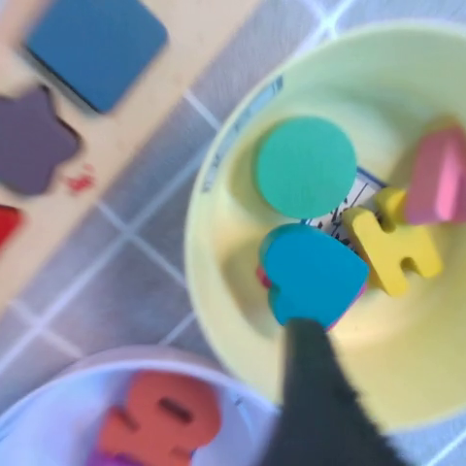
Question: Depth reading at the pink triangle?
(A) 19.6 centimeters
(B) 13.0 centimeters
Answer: (A) 19.6 centimeters

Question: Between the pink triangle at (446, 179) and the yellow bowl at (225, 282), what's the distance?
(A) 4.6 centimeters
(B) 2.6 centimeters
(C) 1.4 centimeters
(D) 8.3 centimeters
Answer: (D) 8.3 centimeters

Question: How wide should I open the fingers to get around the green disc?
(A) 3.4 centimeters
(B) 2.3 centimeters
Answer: (A) 3.4 centimeters

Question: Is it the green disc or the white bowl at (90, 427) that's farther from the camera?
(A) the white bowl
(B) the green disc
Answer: (A) the white bowl

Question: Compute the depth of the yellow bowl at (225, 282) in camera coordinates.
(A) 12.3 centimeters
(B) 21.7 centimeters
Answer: (B) 21.7 centimeters

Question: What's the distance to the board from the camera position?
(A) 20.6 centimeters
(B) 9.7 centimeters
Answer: (A) 20.6 centimeters

